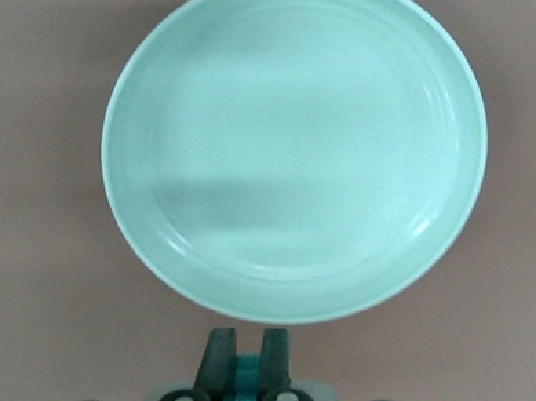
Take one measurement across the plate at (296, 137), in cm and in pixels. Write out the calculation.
Real size ≈ 19.6 cm
Opposite edges: (102, 146), (485, 146)
Apparent size = 485 − 102 = 383 px
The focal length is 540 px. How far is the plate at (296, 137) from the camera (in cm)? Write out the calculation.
Depth = focal length × real size ÷ apparent size = 540 × 19.6 ÷ 383 = 27.6 cm
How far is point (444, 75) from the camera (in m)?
0.273
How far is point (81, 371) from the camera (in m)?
0.354
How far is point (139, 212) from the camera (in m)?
0.289
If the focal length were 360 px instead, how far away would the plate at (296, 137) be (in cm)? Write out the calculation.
Depth = focal length × real size ÷ apparent size = 360 × 19.6 ÷ 383 = 18.4 cm
